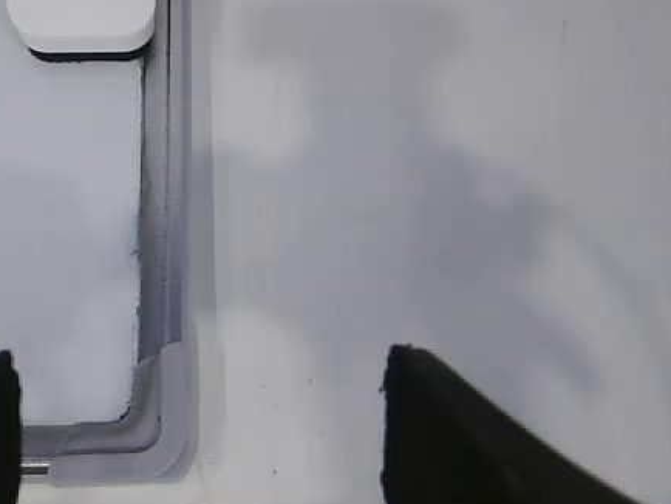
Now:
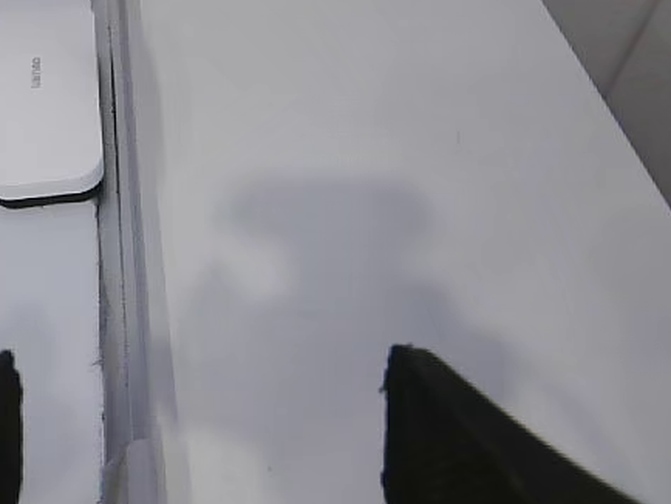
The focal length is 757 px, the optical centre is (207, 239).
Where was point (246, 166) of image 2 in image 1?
[315, 34]
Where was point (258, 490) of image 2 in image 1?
[296, 404]
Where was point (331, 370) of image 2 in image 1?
[387, 282]
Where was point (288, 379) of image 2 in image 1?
[338, 287]
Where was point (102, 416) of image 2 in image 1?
[137, 311]
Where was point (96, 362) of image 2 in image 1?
[133, 252]
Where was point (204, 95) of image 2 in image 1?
out of view
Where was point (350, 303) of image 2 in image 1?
[415, 209]
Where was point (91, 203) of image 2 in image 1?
[137, 64]
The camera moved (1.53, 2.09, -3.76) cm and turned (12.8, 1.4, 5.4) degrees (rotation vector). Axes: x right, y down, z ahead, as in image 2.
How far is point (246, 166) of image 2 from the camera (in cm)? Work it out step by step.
Match in image 1: (315, 34)
Lens distortion: small
Without the rotation = (315, 34) rotated by (-12.8, -1.4, -5.4) degrees = (281, 200)
Parallax in x = 281 - 246 = 35 px
Pixels from centre = 281 - 207 = 74 px
Depth = (focal length * move right - pixels from centre * move ahead) / parallax = (757 * 1.53 - 74 * (-3.76)) / 35 = (1158.21 - (-278.24)) / 35 = 1436.45 / 35 = 41.0 cm
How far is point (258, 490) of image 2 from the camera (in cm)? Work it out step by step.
Match in image 1: (296, 404)
Lens distortion: small
Without the rotation = (296, 404) rotated by (-12.8, -1.4, -5.4) degrees = (308, 583)
Parallax in y = 583 - 490 = 93 px
Pixels from centre = 583 - 239 = 344 px
Depth = (focal length * move down - pixels from centre * move ahead) / parallax = (757 * 2.09 - 344 * (-3.76)) / 93 = (1582.13 - (-1293.44)) / 93 = 2875.57 / 93 = 30.9 cm
